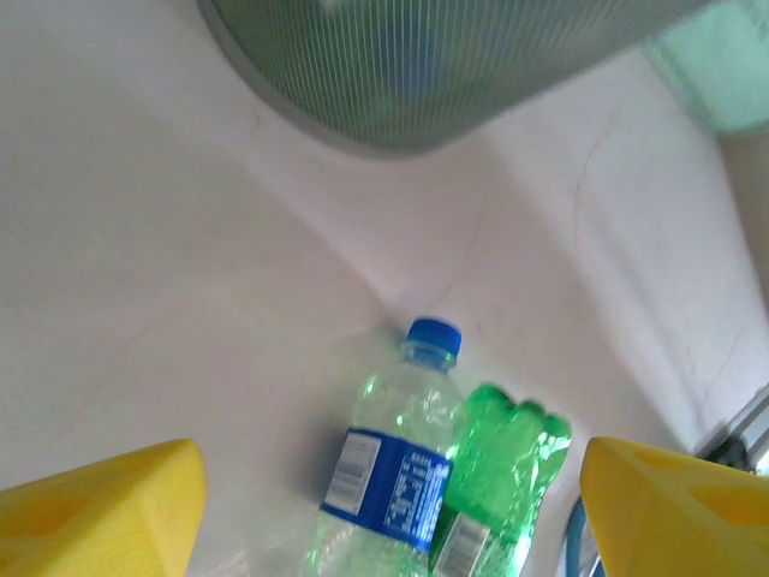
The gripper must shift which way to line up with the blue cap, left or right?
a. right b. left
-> a
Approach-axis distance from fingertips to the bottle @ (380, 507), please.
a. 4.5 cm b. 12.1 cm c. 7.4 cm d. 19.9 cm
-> c
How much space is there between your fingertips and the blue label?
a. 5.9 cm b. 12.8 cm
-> b
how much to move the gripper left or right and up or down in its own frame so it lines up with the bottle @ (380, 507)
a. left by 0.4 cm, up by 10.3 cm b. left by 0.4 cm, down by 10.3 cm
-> b
